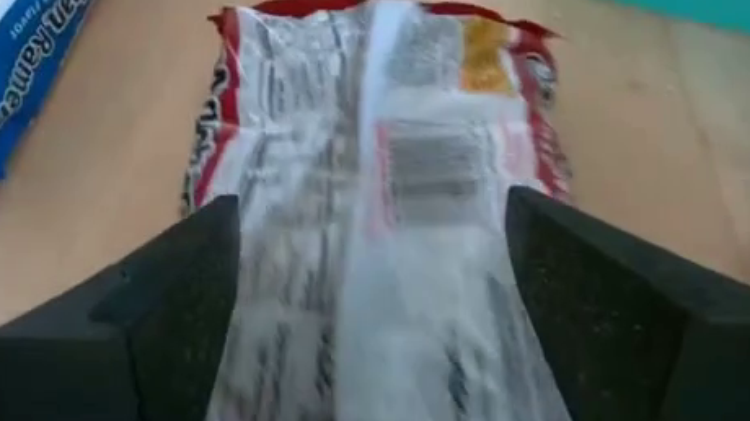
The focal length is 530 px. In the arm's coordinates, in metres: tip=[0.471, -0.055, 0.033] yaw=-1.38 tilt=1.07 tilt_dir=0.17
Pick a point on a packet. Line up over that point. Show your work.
Packet: at (375, 199)
Going straight down, the gripper lands at: (361, 264)
Gap right in the image ≈ 0.004 m
Gap up in the image ≈ 0.016 m
Image right, in the arm's axes = (cos(yaw), sin(yaw)) = (cos(-1.38), sin(-1.38)) = (0.190, -0.982)
Image up, in the arm's axes = (-sin(yaw), cos(yaw)) = (0.982, 0.190)
Move = gap right · image right + gap up · image up = 0.004 · (0.190, -0.982) + 0.016 · (0.982, 0.190) = (0.016, -0.001) m
New position = tip + move = (0.471, -0.055) + (0.016, -0.001) = (0.487, -0.056) m
Length of the move = √(0.016² + (-0.001)²) = 0.016 m
Lined up to begin with (within 0.02 m)? 0.016 < 0.02, so yes
